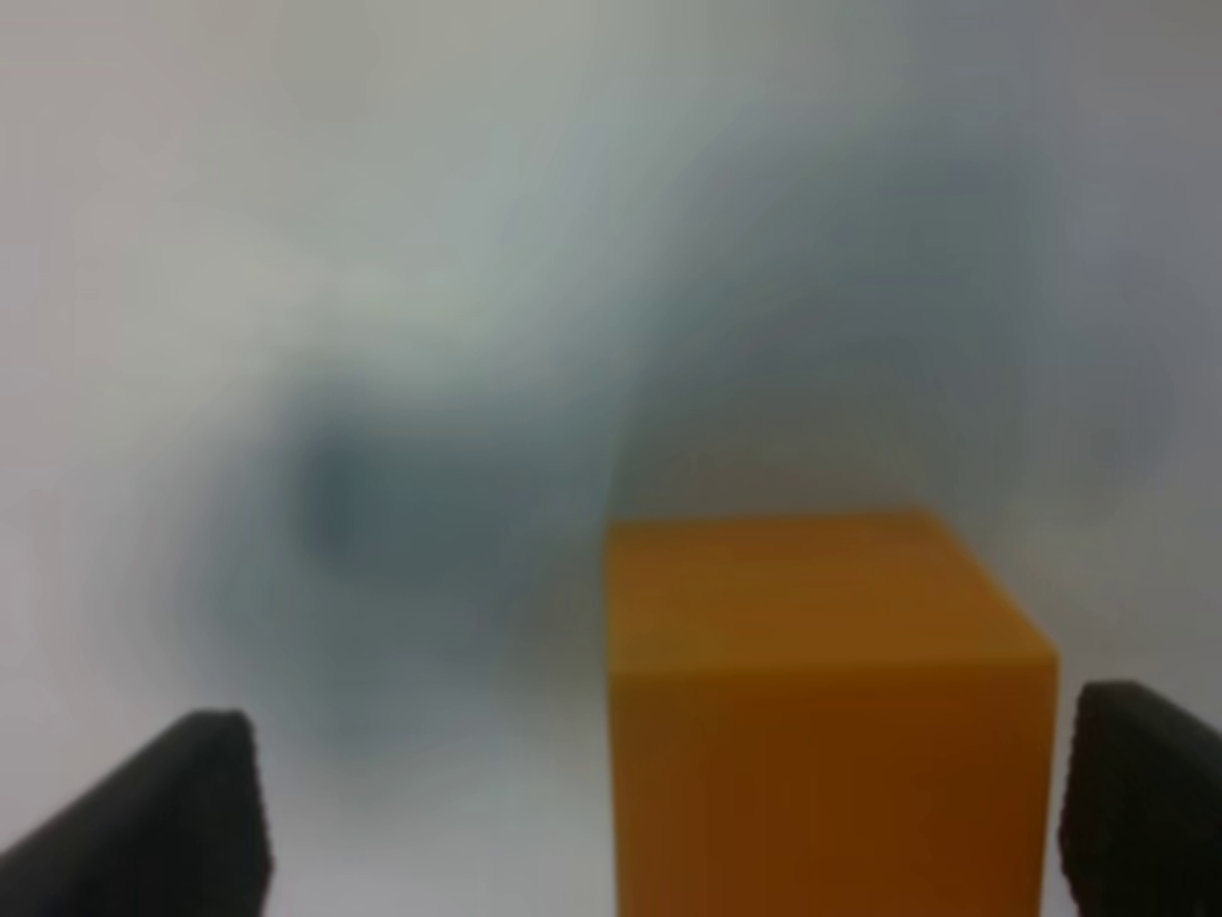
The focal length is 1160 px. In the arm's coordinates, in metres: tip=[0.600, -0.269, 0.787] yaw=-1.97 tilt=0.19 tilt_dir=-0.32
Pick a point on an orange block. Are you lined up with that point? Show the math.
Orange block: at (833, 698)
Going straight down, the gripper lands at: (639, 749)
Offset right in the picture ~ 0.018 m
Offset up in the picture ~ 0.010 m
Picture right, in the arm's axes = (cos(yaw), sin(yaw)) = (cos(-1.97), sin(-1.97)) = (-0.389, -0.921)
Picture up, in the arm's axes = (-sin(yaw), cos(yaw)) = (0.921, -0.389)
Move = offset right * picture right + offset up * picture up = 0.018 * (-0.389, -0.921) + 0.010 * (0.921, -0.389) = (0.002, -0.020) m
New position = tip + move = (0.600, -0.269) + (0.002, -0.020) = (0.602, -0.289) m
Length of the move = sqrt(0.002**2 + (-0.020)**2) = 0.02010 m
Lined up (within 0.02 m)? 0.02010 >= 0.02, so no
